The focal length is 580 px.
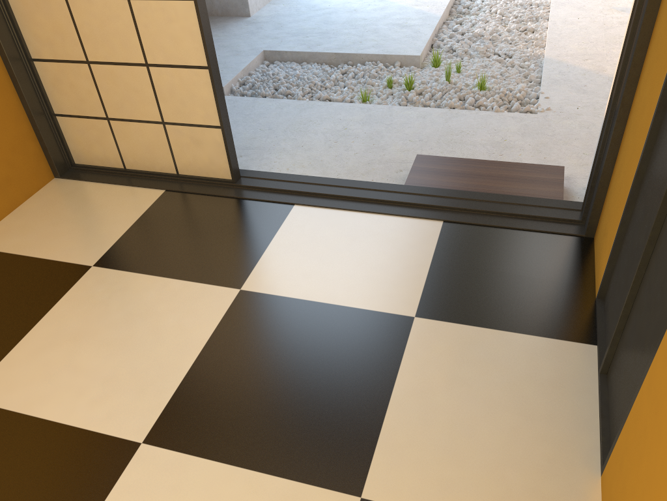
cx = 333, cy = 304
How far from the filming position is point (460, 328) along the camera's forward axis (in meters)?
1.93

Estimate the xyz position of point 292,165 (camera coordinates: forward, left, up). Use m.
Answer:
(3.11, 0.22, 0.75)

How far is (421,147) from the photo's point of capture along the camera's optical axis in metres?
3.16

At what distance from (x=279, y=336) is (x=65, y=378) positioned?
0.71 metres

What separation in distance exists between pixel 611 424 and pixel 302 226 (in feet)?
4.62

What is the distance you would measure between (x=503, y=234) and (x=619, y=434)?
110 cm

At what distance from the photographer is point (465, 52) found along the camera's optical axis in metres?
4.19

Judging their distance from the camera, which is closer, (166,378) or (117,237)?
(166,378)

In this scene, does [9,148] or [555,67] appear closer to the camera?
[9,148]

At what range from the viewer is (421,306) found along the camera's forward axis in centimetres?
202

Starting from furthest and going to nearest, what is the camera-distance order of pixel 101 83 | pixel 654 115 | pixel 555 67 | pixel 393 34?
pixel 393 34, pixel 555 67, pixel 101 83, pixel 654 115

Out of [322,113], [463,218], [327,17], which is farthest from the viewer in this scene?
[327,17]

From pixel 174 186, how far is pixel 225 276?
0.79 metres

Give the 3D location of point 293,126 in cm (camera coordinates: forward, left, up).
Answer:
(347, 24, 108)

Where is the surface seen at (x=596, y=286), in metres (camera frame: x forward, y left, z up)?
(2.02, -0.92, 0.07)

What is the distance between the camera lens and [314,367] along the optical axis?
1845mm

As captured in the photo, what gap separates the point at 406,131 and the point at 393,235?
122cm

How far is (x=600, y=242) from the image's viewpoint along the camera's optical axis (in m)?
2.07

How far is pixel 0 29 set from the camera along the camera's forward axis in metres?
2.46

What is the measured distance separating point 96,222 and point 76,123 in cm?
58

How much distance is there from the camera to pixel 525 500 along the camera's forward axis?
1.46 metres

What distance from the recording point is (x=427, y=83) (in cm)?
387

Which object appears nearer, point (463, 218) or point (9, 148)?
point (463, 218)
